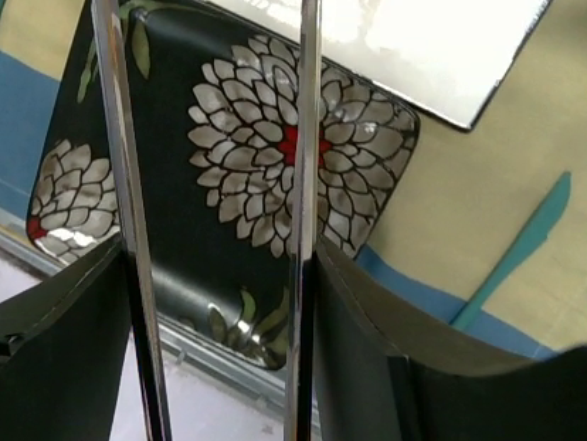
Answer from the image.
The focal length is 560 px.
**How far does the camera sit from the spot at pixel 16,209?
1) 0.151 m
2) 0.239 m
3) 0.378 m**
3

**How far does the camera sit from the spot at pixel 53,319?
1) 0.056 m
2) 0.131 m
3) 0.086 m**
3

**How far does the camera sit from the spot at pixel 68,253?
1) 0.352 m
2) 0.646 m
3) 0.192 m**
1

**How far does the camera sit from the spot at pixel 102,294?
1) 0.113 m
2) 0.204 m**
1

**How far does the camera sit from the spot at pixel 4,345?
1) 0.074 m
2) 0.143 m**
1

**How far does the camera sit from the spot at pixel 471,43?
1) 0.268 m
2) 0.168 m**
1

